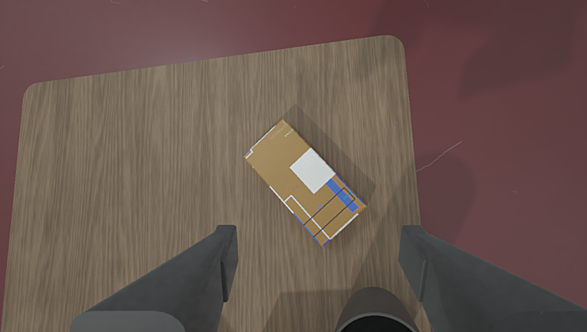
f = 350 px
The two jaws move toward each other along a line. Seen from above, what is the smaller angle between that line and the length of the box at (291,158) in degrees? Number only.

48

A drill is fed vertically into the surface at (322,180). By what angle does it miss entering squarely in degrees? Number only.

0

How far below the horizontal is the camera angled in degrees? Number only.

75

